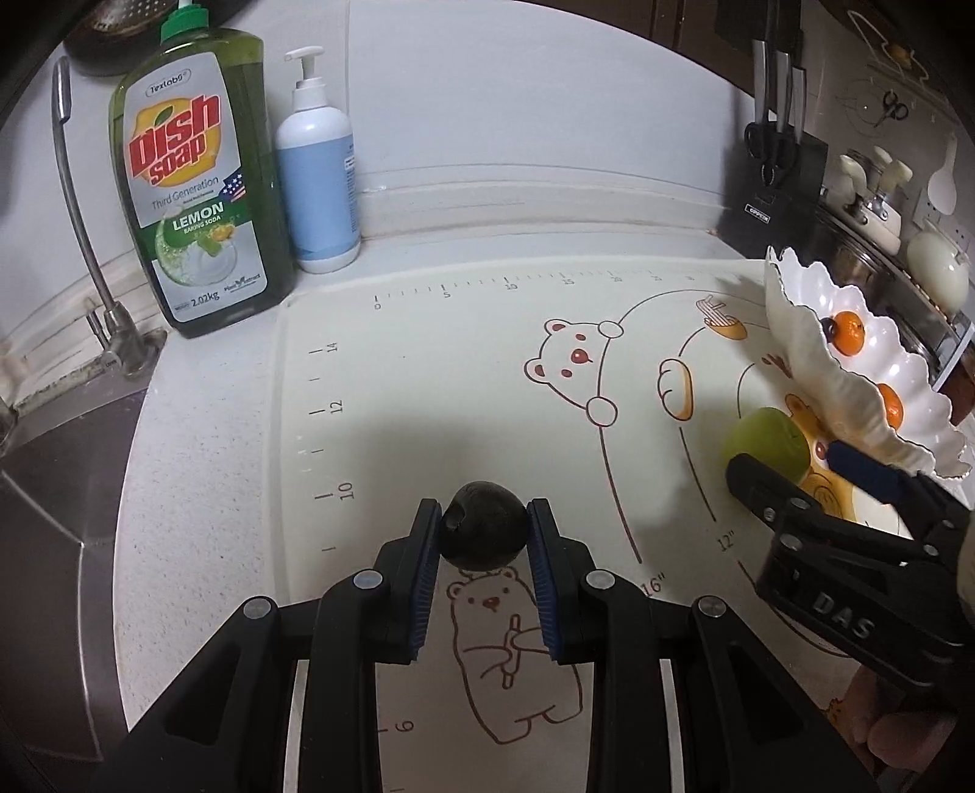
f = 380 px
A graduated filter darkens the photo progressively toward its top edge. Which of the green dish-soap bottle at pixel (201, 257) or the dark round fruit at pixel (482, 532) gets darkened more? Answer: the green dish-soap bottle
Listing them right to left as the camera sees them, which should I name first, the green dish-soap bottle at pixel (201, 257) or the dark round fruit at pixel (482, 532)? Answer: the dark round fruit
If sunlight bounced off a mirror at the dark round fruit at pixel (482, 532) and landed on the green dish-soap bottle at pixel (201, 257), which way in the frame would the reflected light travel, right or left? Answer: left
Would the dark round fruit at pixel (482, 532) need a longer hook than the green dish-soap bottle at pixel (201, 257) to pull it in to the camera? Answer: no
